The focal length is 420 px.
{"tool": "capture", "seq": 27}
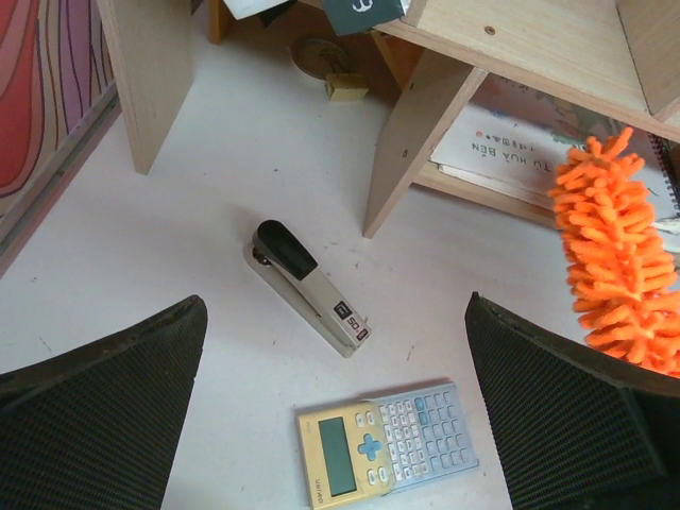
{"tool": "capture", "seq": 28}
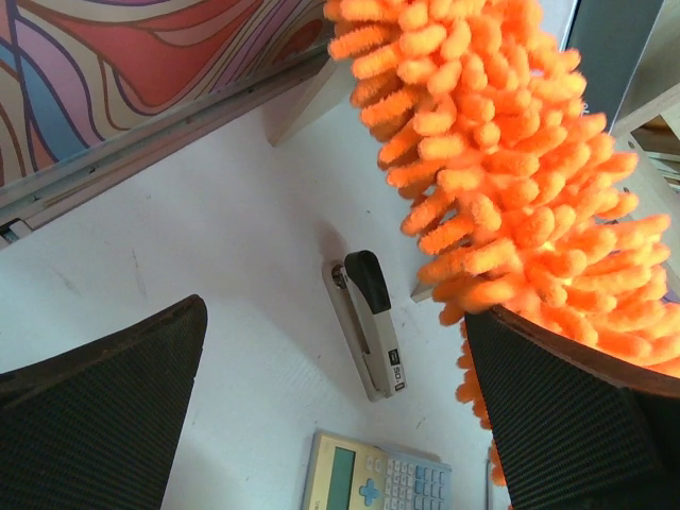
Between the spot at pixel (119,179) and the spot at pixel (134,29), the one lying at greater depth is the spot at pixel (119,179).
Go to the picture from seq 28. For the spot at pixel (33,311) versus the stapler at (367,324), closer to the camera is the spot at pixel (33,311).
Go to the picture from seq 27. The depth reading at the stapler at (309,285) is 38.4 cm.
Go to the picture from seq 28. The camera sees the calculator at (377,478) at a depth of 37.8 cm.
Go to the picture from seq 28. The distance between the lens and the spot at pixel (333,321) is 43.6 cm.
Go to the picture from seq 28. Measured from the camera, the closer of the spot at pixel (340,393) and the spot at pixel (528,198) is the spot at pixel (528,198).
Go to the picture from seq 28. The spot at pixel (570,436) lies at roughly 8.2 cm from the camera.
